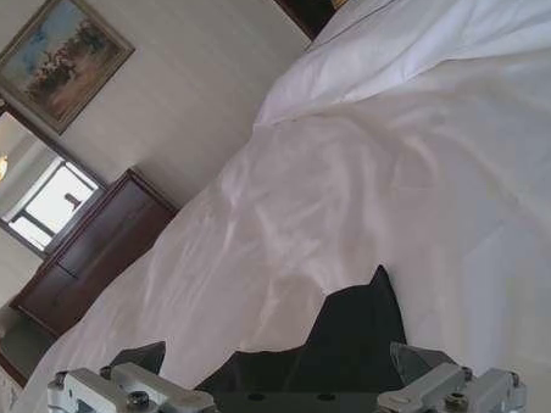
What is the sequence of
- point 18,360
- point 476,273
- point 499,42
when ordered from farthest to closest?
point 18,360 → point 499,42 → point 476,273

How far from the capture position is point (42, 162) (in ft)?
10.774

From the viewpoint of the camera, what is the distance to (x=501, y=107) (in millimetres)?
397

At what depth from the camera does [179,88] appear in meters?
3.471

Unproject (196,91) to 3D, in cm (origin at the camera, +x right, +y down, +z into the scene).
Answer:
(-56.9, -82.3, 349.9)

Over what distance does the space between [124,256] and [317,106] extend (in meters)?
2.308

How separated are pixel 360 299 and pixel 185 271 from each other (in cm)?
56.6

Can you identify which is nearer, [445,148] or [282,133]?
[445,148]

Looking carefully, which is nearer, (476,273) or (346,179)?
(476,273)

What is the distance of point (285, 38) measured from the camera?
359.7 centimetres

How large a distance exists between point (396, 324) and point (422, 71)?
0.421m

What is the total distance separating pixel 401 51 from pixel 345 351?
0.485 metres

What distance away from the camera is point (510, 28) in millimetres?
462

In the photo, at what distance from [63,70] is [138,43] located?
0.540 meters

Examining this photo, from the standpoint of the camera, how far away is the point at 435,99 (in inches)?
20.87

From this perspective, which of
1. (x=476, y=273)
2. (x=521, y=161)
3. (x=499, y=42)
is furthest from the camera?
(x=499, y=42)

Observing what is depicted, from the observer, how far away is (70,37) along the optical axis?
128.62 inches

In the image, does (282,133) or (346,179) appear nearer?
(346,179)

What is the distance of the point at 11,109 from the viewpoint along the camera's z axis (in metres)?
3.204

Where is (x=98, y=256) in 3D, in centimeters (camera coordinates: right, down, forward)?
(-113.5, 32.1, 299.9)

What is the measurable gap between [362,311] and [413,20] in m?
0.481

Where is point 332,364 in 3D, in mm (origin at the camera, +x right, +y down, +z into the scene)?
(39, 108, 320)

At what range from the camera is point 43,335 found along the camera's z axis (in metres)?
3.154
